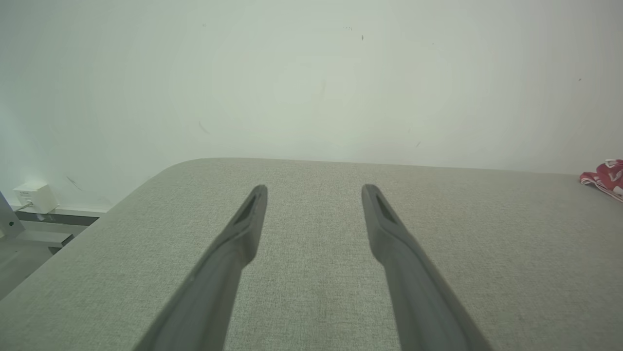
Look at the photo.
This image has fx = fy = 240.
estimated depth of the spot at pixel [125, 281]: 0.232 meters
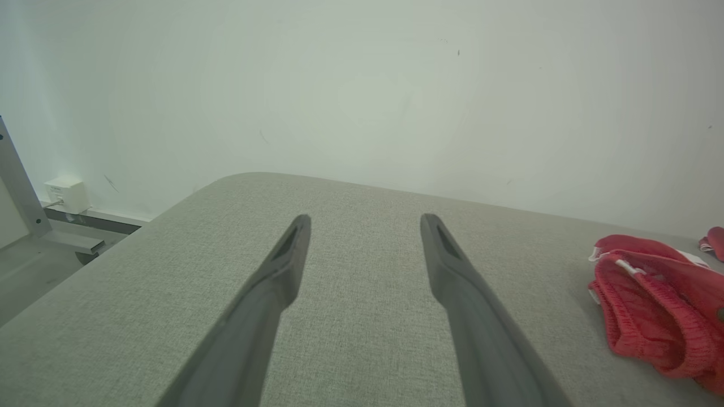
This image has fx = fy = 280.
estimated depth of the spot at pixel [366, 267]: 0.294 meters
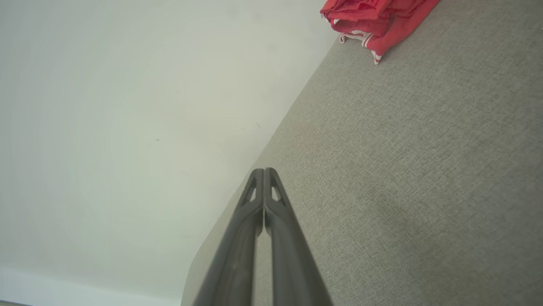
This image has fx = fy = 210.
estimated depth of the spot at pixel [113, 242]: 0.782 meters
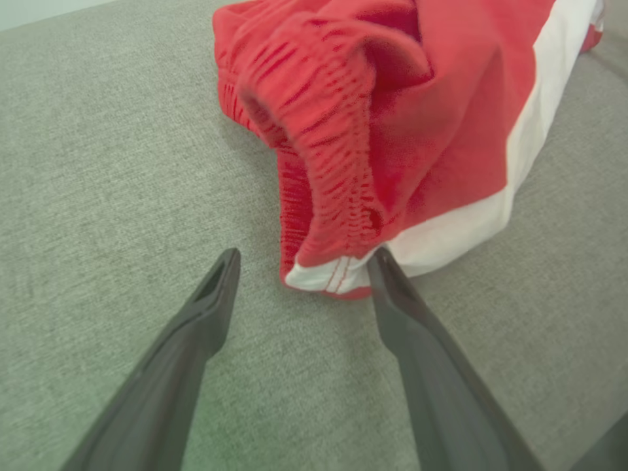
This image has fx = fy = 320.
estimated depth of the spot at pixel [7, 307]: 0.106 meters
